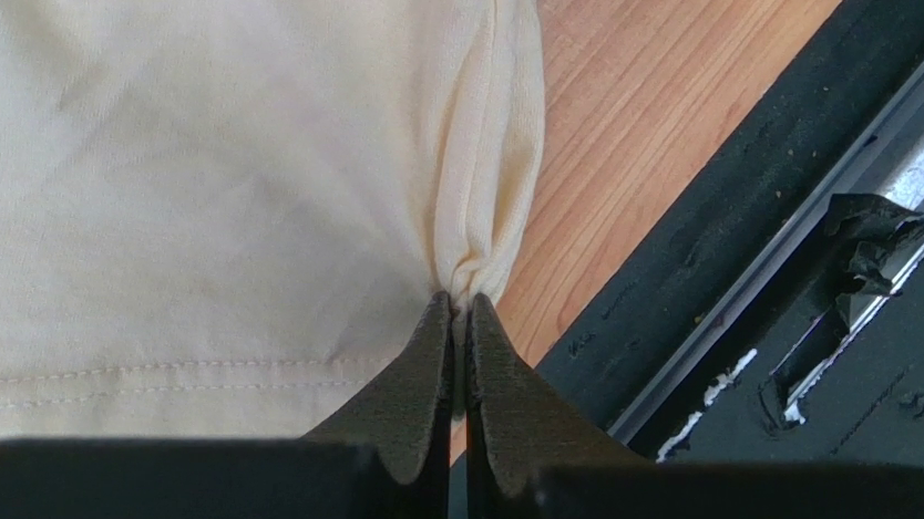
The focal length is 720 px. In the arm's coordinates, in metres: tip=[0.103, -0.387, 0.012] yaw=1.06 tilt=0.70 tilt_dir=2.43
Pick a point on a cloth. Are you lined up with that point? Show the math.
Cloth: pixel (147, 83)
Where the gripper would land if lowered straight down: (460, 310)
Gap right in the picture ≈ -0.058 m
Gap up in the picture ≈ 0.047 m
Picture right, in the arm's axes = (cos(yaw), sin(yaw)) = (cos(1.06), sin(1.06)) = (0.489, 0.872)
Picture up, in the arm's axes = (-sin(yaw), cos(yaw)) = (-0.872, 0.489)
Move = gap right * picture right + gap up * picture up = -0.058 * (0.489, 0.872) + 0.047 * (-0.872, 0.489) = (-0.069, -0.028) m
Goal = tip + move = (0.103, -0.387) + (-0.069, -0.028) = (0.034, -0.415) m
Length of the move = sqrt((-0.069)^2 + (-0.028)^2) = 0.074 m
Lined up (within 0.02 m)? 0.074 >= 0.02, so no
